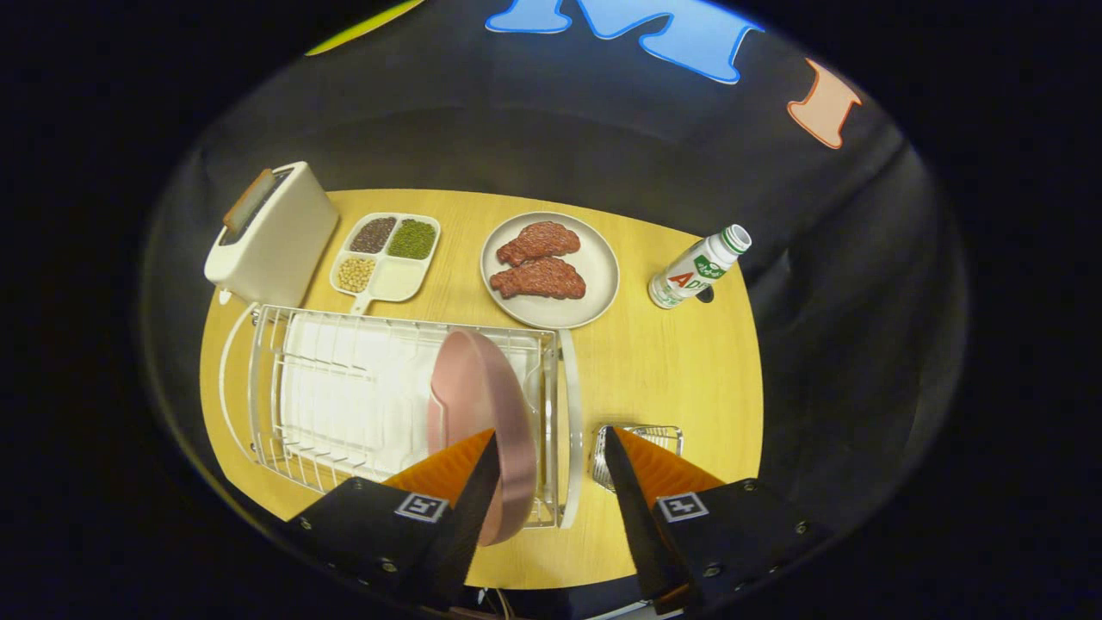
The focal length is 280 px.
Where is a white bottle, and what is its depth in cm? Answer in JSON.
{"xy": [706, 261], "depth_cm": 31.0}
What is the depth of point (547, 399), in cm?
32.1
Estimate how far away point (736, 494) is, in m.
0.06
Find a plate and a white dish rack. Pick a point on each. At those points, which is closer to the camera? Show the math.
Plate: pixel (545, 313), depth ≈ 38.0 cm
White dish rack: pixel (338, 364), depth ≈ 28.1 cm
Depths: 28.1 < 38.0
Closer to the camera: white dish rack
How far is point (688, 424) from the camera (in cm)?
36.8
